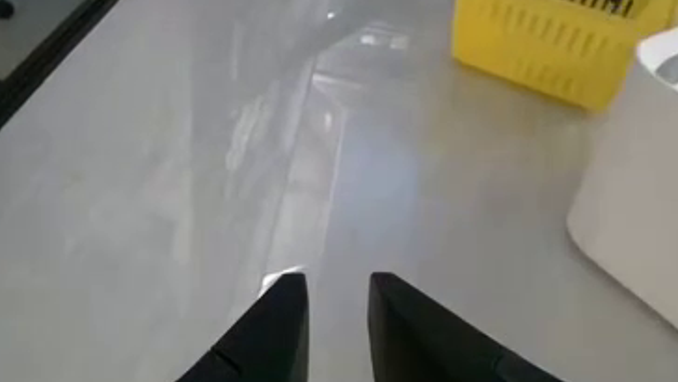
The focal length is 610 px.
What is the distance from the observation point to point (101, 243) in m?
0.222

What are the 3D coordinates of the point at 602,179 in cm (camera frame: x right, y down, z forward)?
(10.0, -0.4, 23.9)

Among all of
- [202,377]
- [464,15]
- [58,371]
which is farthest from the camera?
[464,15]

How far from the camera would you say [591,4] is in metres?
0.446

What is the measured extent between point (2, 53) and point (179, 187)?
1.834m

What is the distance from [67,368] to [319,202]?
118 millimetres

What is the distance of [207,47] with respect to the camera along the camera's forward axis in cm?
33.4

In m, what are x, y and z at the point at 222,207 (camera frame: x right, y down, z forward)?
(-0.048, 0.007, 0.245)

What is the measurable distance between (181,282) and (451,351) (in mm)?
156

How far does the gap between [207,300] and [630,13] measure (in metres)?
0.371

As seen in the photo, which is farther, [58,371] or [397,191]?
[397,191]

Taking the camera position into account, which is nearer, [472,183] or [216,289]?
[216,289]

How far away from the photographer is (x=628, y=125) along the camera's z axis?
22.0cm

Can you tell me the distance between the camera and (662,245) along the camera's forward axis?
227mm

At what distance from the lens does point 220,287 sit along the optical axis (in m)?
0.216

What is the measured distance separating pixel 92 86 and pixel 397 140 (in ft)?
0.498

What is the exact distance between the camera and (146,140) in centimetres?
26.8

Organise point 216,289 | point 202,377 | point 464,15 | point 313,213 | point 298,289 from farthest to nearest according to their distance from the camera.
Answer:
1. point 464,15
2. point 313,213
3. point 216,289
4. point 298,289
5. point 202,377

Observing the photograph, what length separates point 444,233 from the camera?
10.06 inches

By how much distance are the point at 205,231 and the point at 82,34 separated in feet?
0.536

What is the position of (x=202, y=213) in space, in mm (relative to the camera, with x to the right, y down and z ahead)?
(-55, 9, 241)

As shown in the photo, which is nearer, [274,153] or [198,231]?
[198,231]

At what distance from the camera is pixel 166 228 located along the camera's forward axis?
0.763 feet
